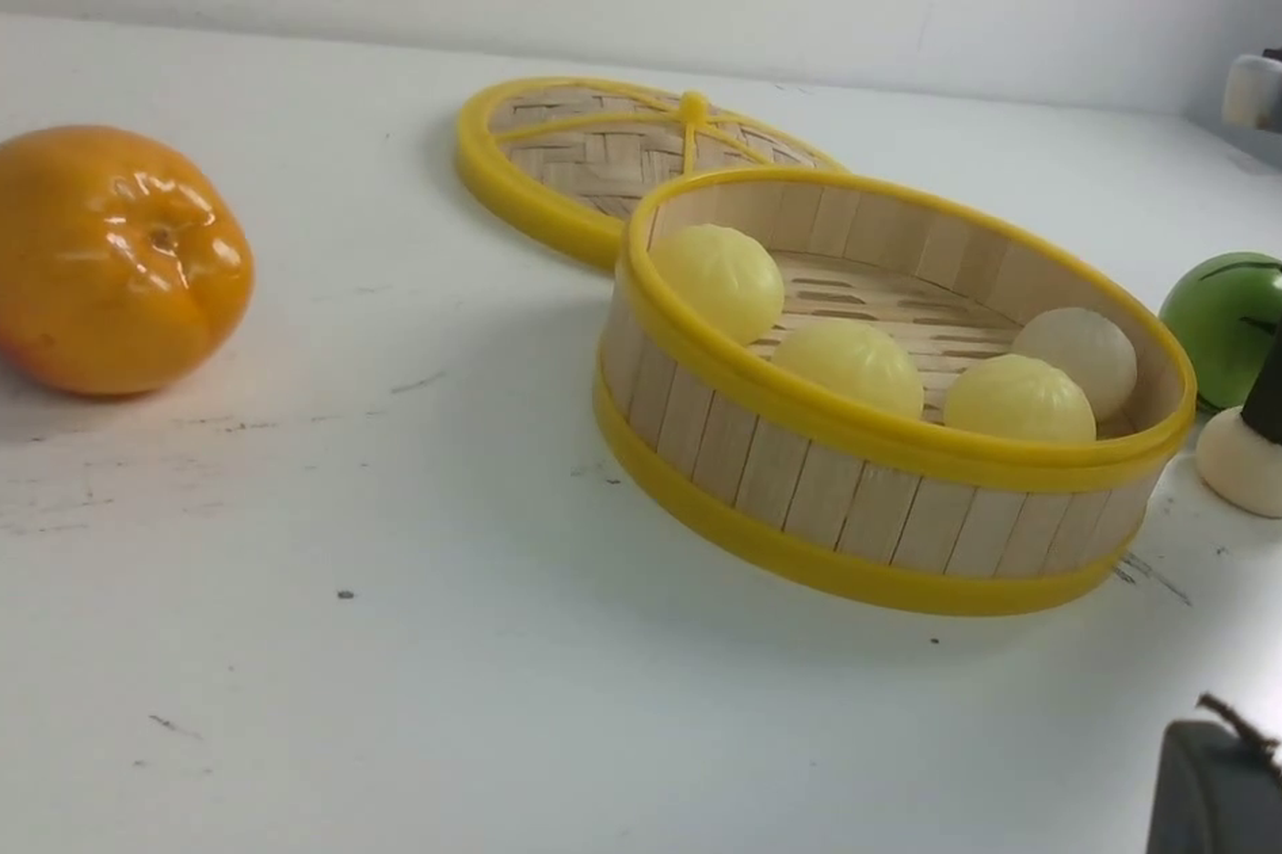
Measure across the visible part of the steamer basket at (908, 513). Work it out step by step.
True size ≈ 19.9 cm
Opposite edges: (611, 304), (1153, 485)
Apparent size = sqrt((1153 - 611)^2 + (485 - 304)^2) = 571 px
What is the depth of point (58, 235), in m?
0.34
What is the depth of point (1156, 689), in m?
0.41
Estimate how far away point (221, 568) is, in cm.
33.6
